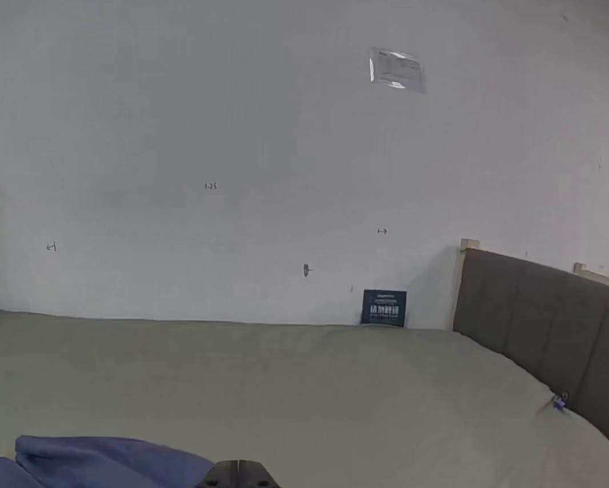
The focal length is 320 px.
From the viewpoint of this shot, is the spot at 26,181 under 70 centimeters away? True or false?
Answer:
False.
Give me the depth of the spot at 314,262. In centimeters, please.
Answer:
114.5 centimeters.
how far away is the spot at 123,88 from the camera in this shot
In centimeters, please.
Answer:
98.9 centimeters.
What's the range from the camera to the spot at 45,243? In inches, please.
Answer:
38.3 inches.
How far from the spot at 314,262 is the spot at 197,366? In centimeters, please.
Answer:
58.3 centimeters.
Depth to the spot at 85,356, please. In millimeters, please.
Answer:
659 millimeters.
